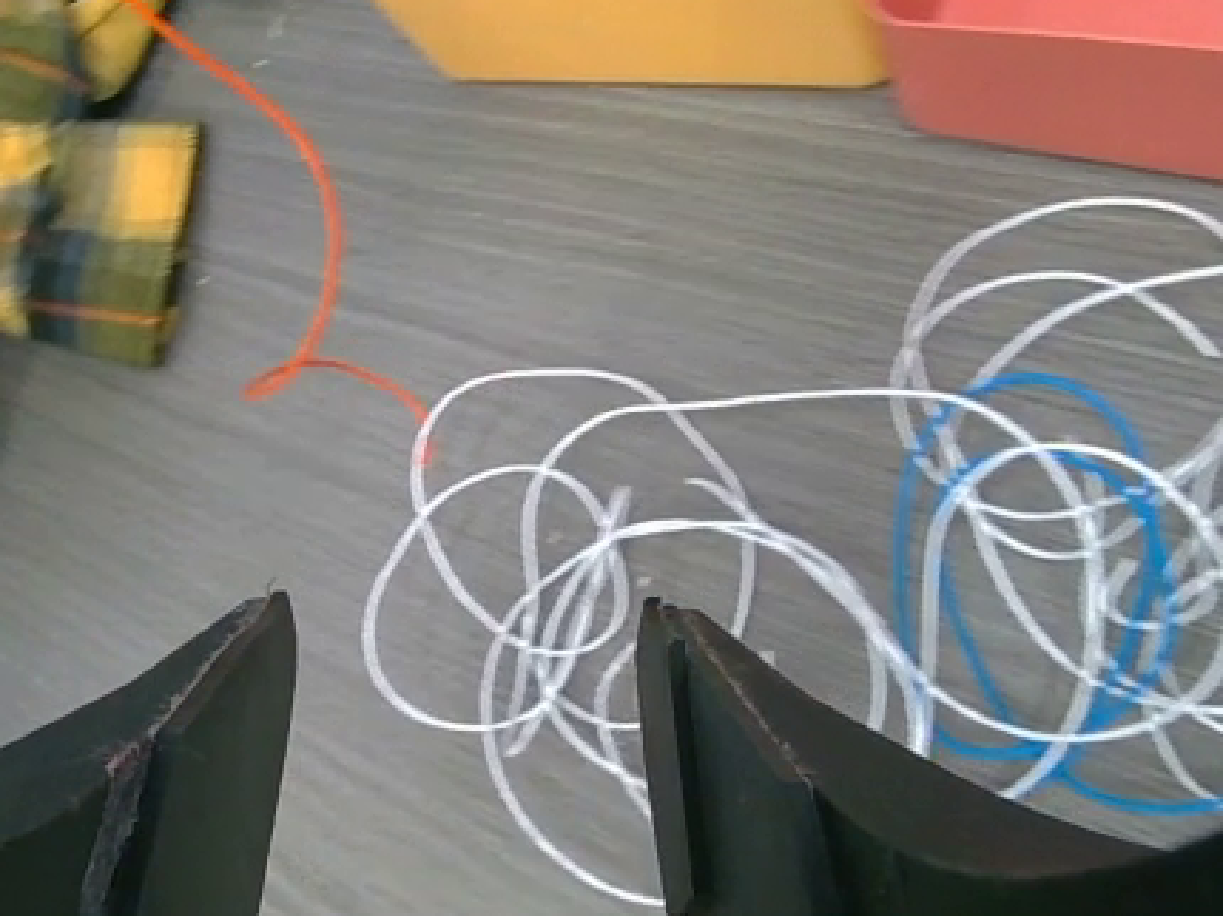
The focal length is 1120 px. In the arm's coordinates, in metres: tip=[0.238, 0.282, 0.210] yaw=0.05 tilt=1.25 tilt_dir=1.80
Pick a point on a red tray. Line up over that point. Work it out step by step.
Red tray: pixel (1139, 61)
Spot straight below the gripper: (809, 762)
Gap right in the picture: about 0.105 m
Gap up in the picture: about 0.151 m
Picture right, in the arm's axes = (cos(yaw), sin(yaw)) = (cos(0.05), sin(0.05)) = (0.999, 0.050)
Picture up, in the arm's axes = (-sin(yaw), cos(yaw)) = (-0.050, 0.999)
Move = gap right * picture right + gap up * picture up = 0.105 * (0.999, 0.050) + 0.151 * (-0.050, 0.999) = (0.097, 0.156) m
Target = tip + move = (0.238, 0.282) + (0.097, 0.156) = (0.335, 0.438) m
Distance to move = sqrt(0.097^2 + 0.156^2) = 0.184 m
Lined up before moving (within 0.02 m)? 0.184 >= 0.02, so no
